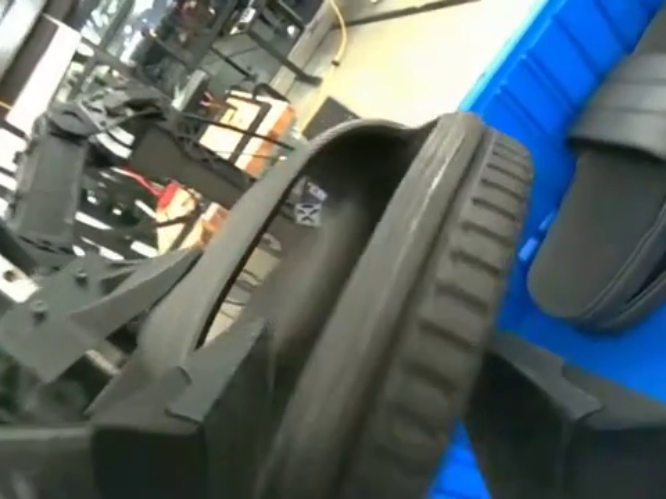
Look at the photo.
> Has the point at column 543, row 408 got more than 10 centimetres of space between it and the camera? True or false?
false
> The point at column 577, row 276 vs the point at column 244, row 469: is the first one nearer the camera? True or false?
false
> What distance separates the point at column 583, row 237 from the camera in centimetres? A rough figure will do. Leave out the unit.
36
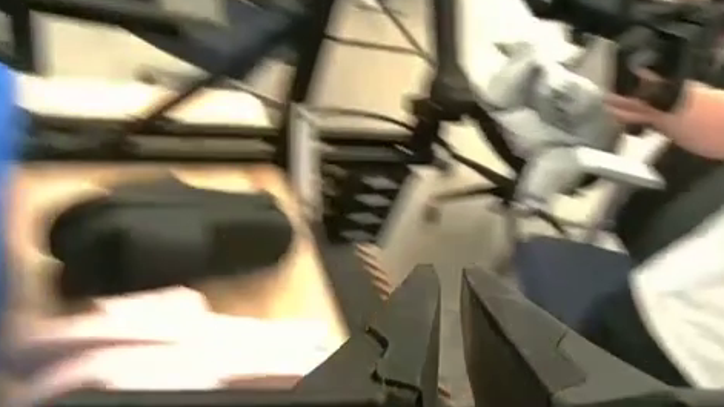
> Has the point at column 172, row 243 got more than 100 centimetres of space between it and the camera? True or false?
false
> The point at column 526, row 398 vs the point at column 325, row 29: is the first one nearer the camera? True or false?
true
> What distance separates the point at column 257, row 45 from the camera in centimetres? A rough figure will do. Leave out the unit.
62
